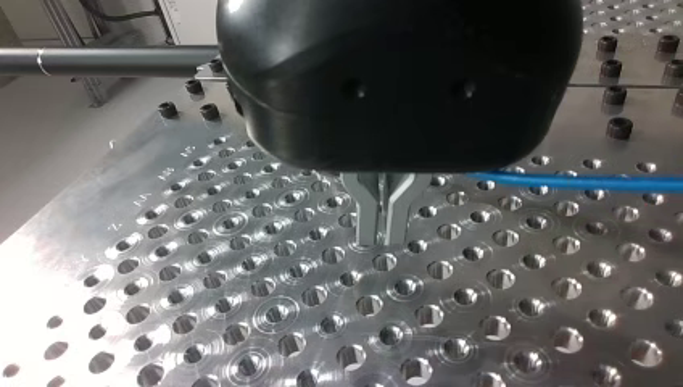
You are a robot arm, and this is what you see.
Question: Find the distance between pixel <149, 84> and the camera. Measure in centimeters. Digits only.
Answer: 213.5

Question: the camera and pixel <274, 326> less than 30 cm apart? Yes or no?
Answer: yes

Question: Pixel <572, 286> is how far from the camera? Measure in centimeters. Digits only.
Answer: 15.9

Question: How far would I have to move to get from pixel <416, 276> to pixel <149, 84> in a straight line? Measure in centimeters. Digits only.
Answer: 222.7

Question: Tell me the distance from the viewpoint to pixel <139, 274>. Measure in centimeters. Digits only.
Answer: 19.2

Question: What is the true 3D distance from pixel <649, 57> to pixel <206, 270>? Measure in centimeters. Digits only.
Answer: 25.5

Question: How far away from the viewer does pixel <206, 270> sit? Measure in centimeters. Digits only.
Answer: 18.9

